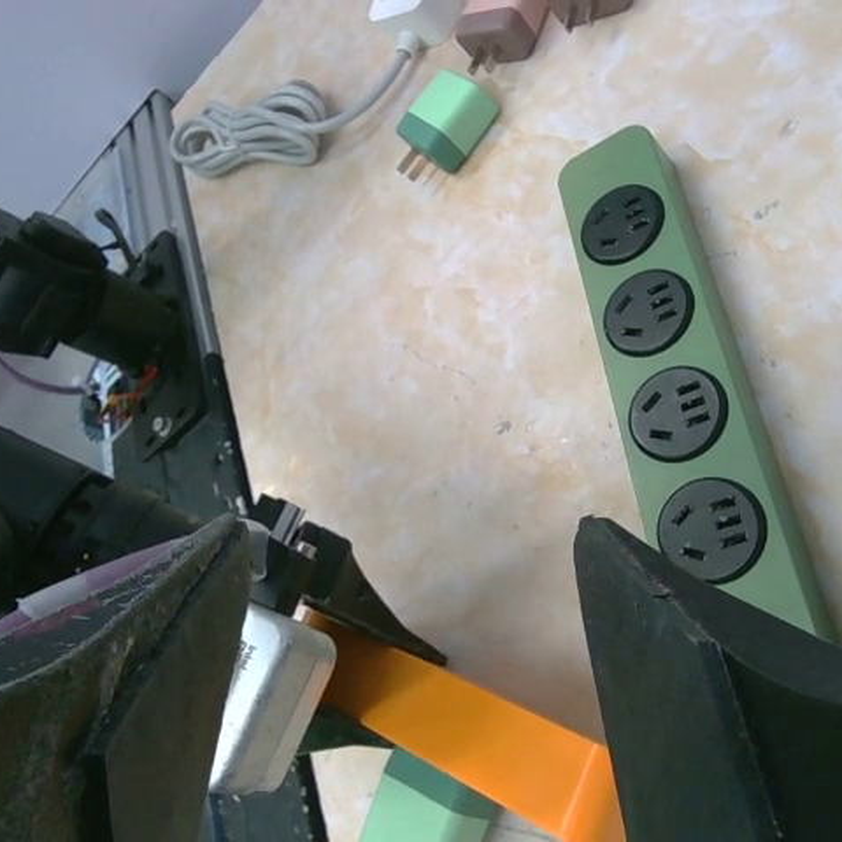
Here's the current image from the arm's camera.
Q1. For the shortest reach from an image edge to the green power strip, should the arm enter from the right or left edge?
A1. right

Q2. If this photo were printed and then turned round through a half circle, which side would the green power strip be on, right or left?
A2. left

